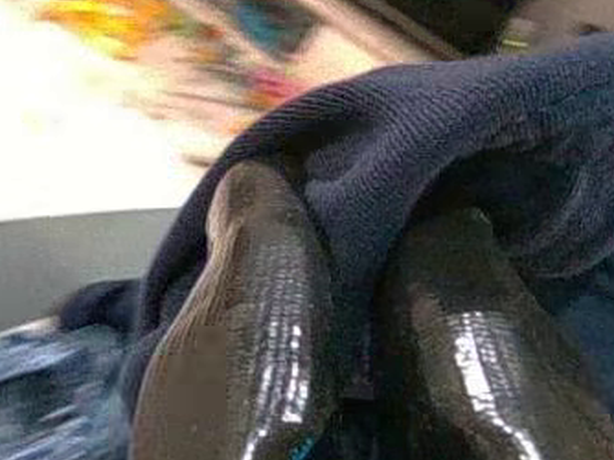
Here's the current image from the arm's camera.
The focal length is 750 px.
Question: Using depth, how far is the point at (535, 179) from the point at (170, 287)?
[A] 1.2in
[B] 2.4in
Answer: B

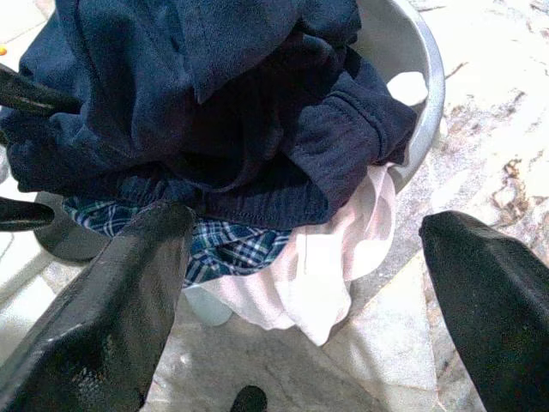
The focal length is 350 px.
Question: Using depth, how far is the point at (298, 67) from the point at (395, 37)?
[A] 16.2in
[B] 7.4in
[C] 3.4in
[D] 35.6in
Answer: B

